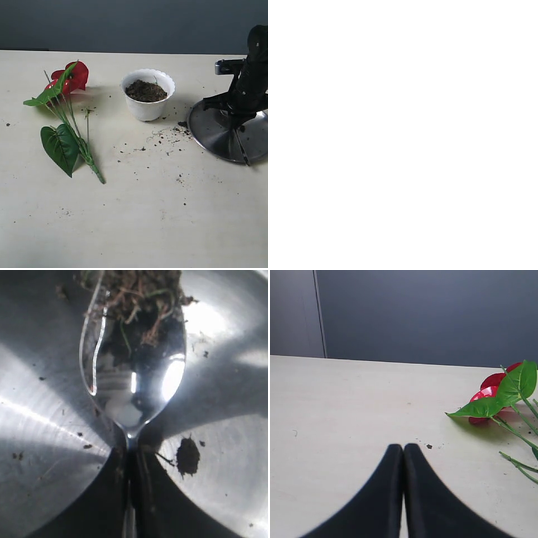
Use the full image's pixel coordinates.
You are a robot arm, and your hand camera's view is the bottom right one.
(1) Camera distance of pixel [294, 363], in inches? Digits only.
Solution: 26.6
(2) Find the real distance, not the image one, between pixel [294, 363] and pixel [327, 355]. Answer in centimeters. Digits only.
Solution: 21.6
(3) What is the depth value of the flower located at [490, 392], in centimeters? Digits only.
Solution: 47.7
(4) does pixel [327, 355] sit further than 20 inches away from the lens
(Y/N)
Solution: Y.
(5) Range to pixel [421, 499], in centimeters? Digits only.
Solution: 7.6
